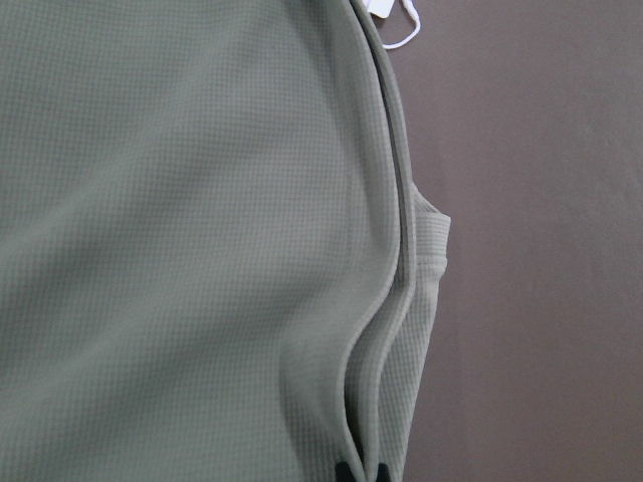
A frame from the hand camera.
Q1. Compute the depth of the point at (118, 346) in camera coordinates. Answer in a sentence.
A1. The depth of the point at (118, 346) is 0.160 metres.

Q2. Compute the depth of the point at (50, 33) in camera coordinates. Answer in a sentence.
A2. The depth of the point at (50, 33) is 0.183 metres.

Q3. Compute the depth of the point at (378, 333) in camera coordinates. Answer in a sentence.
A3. The depth of the point at (378, 333) is 0.173 metres.

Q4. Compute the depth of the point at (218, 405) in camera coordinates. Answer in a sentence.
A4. The depth of the point at (218, 405) is 0.169 metres.

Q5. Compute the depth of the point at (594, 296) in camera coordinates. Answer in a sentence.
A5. The depth of the point at (594, 296) is 0.225 metres.

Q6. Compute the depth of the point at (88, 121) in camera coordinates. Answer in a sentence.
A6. The depth of the point at (88, 121) is 0.181 metres.

